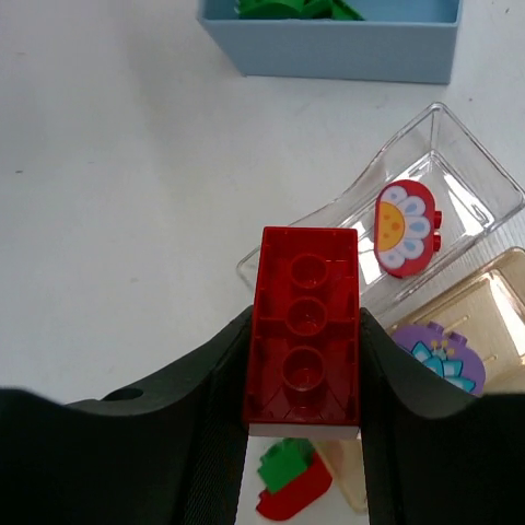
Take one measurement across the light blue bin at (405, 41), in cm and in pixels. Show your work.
Actual size ≈ 16.4 cm
Edge pixels: (216, 42), (455, 42)
Size in pixels = 455 - 216 = 239 px
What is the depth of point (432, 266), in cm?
30.6
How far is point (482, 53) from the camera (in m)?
0.310
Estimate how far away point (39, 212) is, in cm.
37.9
